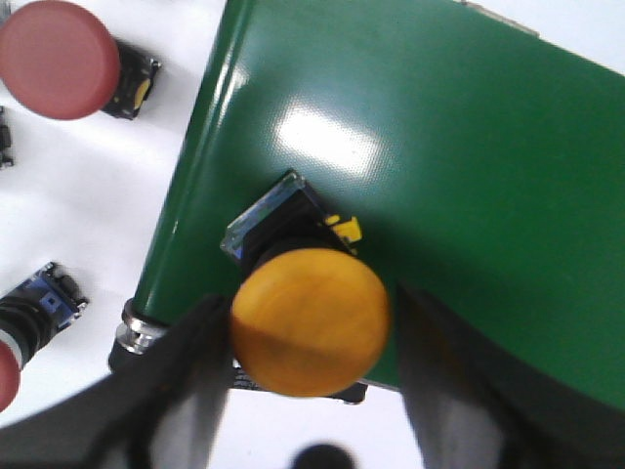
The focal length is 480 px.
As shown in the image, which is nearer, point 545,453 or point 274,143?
point 545,453

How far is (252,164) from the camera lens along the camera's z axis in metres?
0.18

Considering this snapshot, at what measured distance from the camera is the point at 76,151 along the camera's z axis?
23.5 centimetres

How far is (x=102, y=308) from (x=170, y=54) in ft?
0.44

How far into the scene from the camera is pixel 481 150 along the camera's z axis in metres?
0.19

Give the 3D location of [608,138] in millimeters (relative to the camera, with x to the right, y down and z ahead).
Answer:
(117, -30, 191)

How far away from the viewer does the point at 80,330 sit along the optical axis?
253 mm

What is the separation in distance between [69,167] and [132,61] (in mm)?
73

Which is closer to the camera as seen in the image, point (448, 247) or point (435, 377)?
point (435, 377)

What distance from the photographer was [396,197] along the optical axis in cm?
18.7

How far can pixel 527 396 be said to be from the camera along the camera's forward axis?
0.237 feet

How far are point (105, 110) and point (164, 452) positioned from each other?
0.17m

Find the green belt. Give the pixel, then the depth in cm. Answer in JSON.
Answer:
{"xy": [439, 166], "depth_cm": 18.6}

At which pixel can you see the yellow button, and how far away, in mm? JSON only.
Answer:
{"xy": [311, 320], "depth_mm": 110}

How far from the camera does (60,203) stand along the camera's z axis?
0.24 m

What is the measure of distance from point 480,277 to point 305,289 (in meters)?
0.11

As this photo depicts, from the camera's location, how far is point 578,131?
0.19m

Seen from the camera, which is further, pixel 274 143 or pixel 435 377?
pixel 274 143

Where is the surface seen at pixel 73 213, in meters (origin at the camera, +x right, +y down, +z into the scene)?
(-0.119, 0.000, 0.240)
